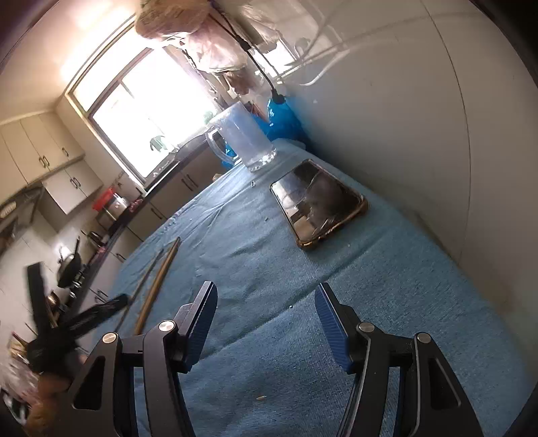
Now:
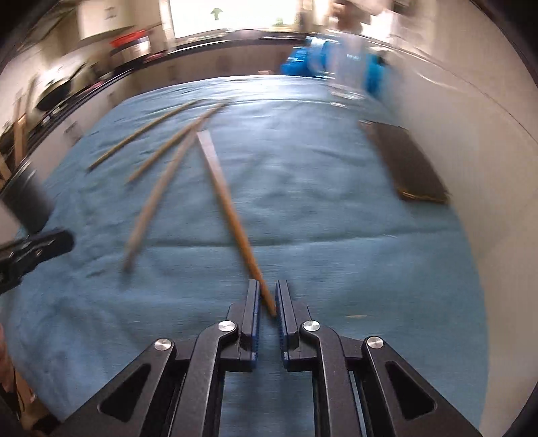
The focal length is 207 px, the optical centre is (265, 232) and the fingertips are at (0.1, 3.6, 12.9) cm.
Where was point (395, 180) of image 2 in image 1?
[295, 236]
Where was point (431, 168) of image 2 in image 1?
[337, 182]
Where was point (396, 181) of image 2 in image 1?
[297, 236]
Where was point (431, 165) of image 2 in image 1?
[337, 179]
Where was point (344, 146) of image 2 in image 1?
[253, 233]
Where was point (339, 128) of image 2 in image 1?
[251, 213]
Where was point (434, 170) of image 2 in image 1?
[343, 181]
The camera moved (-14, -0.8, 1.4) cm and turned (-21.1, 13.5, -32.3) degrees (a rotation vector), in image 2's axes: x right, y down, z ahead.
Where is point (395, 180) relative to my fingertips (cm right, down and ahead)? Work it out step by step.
Match in image 1: (295, 236)
Lens distortion: too large to triangulate
Depth: about 18.2 cm
Right of the camera: about 13.7 cm
Down from the camera: about -5.5 cm
Offset = (right, down, depth) - fingertips = (13.7, -5.5, 18.2) - (0.1, 3.6, 12.9) = (13.6, -9.1, 5.3) cm
Would the fingertips close on that exact spot? no
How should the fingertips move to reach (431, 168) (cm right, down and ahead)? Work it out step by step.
Match in image 1: (337, 182)
Lens distortion: too large to triangulate
Depth: about 18.9 cm
Right of the camera: about 21.1 cm
Down from the camera: about -8.0 cm
Offset = (right, down, depth) - fingertips = (21.1, -8.0, 18.9) - (0.1, 3.6, 12.9) = (21.0, -11.6, 6.0) cm
Would the fingertips close on that exact spot? no
